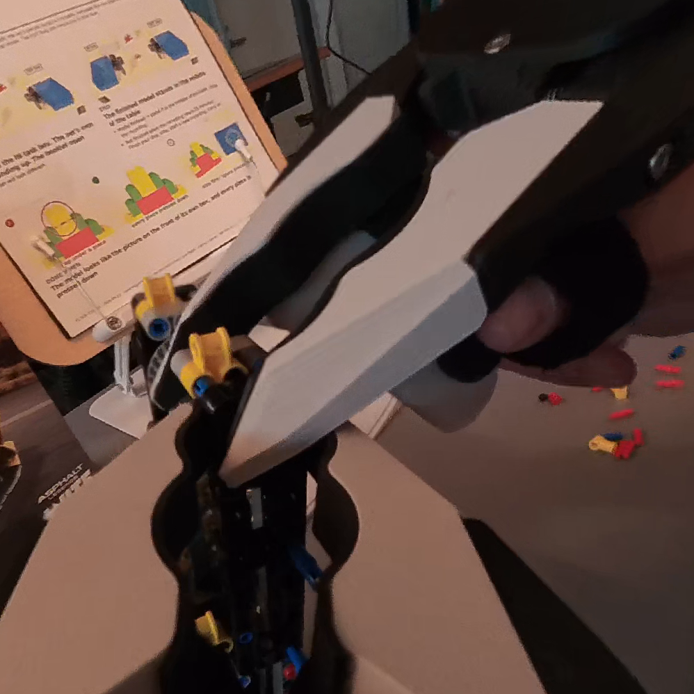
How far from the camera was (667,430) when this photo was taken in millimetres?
418

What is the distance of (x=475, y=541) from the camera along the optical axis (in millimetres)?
88

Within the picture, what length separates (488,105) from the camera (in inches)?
6.20

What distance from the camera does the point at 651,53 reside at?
0.128m

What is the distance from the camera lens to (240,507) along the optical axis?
13.0 cm

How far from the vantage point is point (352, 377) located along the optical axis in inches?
4.45

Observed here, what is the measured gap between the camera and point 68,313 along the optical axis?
18.26 inches

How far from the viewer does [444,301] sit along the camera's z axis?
0.368 feet

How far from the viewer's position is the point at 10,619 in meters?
0.063

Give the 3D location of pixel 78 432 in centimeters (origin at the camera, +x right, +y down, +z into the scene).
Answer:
(-31.2, 10.4, 59.4)
